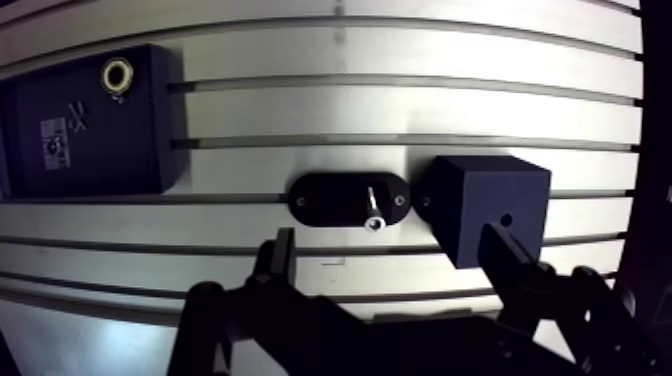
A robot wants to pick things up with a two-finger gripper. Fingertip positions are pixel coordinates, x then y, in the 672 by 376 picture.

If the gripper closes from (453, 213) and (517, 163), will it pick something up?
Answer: No

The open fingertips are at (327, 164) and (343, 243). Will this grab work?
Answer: No

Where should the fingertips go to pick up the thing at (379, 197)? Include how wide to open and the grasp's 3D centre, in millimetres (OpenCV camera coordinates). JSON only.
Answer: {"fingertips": [[416, 238], [483, 238]], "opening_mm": 58, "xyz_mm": [103, 37, 292]}

